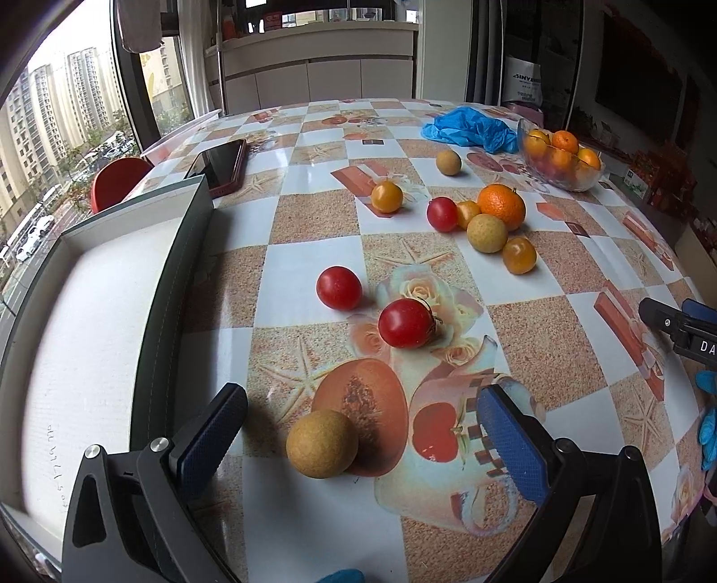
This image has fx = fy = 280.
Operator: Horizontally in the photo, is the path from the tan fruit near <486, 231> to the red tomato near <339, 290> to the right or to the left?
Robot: Left.
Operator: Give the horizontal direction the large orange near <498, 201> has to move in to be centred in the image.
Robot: Left.
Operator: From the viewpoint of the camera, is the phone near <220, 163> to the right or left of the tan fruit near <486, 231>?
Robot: Left.
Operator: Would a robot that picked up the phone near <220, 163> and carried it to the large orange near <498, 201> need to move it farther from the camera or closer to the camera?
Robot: Closer.
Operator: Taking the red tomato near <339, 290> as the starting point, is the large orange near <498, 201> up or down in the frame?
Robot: Up.
